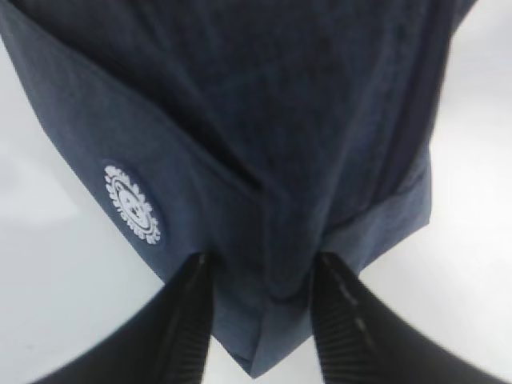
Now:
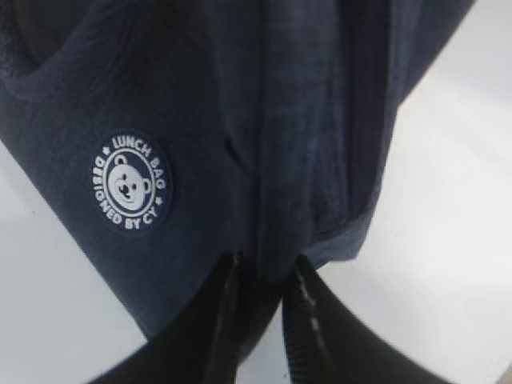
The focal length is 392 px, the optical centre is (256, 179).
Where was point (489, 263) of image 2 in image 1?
out of view
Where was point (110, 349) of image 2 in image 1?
out of view
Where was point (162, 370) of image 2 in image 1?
on the gripper
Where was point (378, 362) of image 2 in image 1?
on the gripper
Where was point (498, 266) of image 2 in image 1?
out of view
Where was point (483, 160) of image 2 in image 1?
out of view
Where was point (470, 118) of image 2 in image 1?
out of view
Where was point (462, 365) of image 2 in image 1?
out of view
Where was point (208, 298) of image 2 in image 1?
on the gripper
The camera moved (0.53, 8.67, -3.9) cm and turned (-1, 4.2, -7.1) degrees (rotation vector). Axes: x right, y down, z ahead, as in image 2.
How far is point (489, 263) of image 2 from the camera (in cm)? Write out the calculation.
Match in image 1: out of view, so can't triangulate
Estimated depth ≈ 27.2 cm
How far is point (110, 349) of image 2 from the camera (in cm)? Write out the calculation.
Match in image 1: out of view, so can't triangulate
Estimated depth ≈ 23.6 cm
